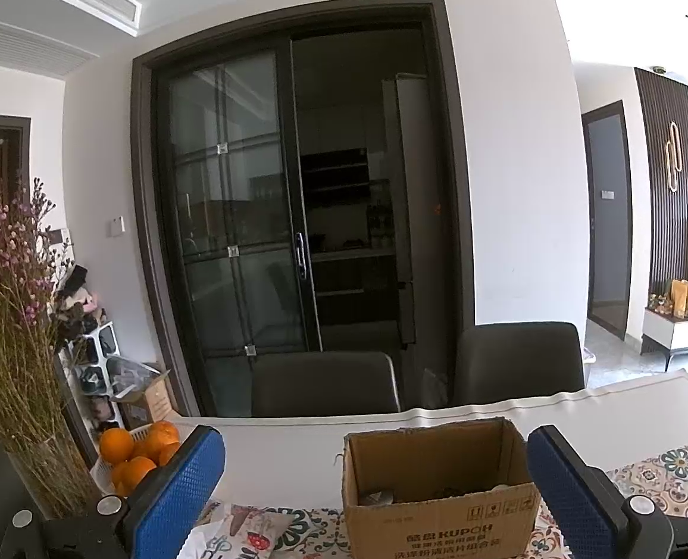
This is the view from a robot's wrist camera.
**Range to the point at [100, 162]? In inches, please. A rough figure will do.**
About 62 inches.

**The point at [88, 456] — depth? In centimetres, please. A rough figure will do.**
About 159 centimetres.

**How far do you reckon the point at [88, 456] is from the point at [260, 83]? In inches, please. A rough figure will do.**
About 88 inches.

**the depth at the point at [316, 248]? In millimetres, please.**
About 3679 millimetres.

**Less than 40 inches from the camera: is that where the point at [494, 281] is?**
Nope.

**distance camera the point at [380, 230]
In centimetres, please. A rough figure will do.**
About 355 centimetres.

